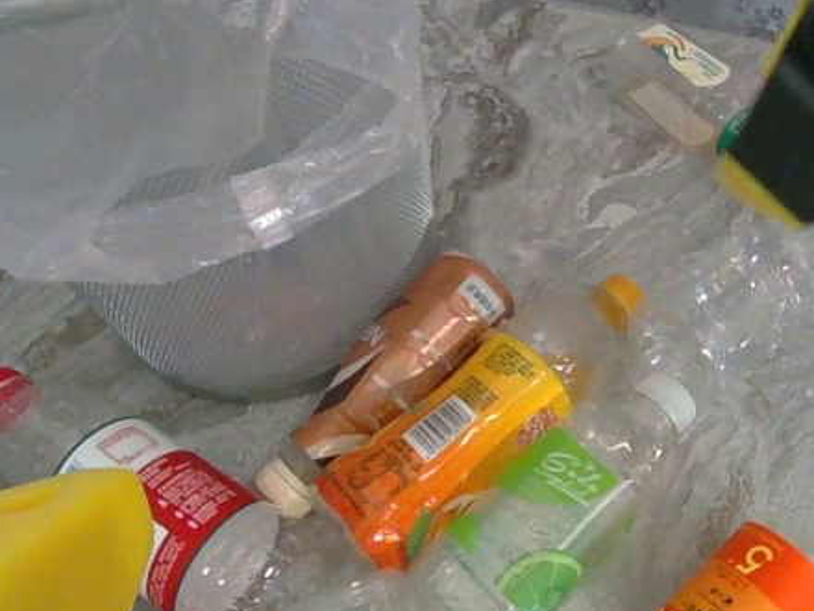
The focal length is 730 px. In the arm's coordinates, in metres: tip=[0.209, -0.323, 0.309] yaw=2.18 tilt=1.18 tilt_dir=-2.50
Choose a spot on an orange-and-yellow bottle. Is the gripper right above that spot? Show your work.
Orange-and-yellow bottle: at (452, 441)
Spot straight below the gripper: below the image
Offset right in the image ≈ -0.043 m
Offset up in the image ≈ 0.122 m
Image right, in the arm's axes = (cos(yaw), sin(yaw)) = (cos(2.18), sin(2.18)) = (-0.572, 0.820)
Image up, in the arm's axes = (-sin(yaw), cos(yaw)) = (-0.820, -0.572)
Move = offset right * image right + offset up * image up = -0.043 * (-0.572, 0.820) + 0.122 * (-0.820, -0.572) = (-0.075, -0.105) m
New position = tip + move = (0.209, -0.323) + (-0.075, -0.105) = (0.134, -0.428) m
Distance to move = sqrt((-0.075)^2 + (-0.105)^2) = 0.129 m
Lined up (within 0.02 m)? 0.129 >= 0.02, so no
